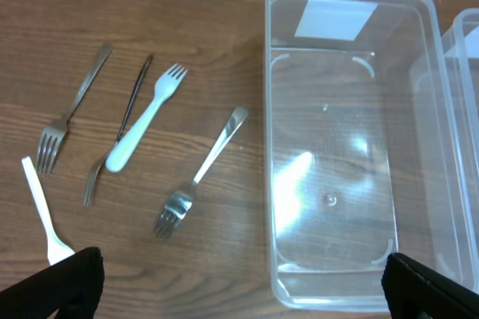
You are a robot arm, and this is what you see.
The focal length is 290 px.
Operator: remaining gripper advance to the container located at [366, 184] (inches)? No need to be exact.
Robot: 9
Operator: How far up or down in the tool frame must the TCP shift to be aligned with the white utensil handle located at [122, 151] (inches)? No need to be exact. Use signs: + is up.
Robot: -3
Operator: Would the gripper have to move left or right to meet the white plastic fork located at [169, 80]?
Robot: left
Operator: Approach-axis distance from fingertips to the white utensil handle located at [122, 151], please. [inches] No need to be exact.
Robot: 9
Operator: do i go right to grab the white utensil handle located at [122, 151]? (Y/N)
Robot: N
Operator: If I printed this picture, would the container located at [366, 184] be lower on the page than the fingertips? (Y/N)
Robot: N
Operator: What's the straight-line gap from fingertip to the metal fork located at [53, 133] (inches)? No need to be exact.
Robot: 13
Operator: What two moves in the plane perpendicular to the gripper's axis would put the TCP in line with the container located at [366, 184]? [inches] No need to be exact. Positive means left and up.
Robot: [-6, -5]
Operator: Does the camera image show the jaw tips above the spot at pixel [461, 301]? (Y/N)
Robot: Y
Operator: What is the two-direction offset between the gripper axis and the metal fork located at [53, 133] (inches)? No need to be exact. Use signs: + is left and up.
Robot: [9, -2]
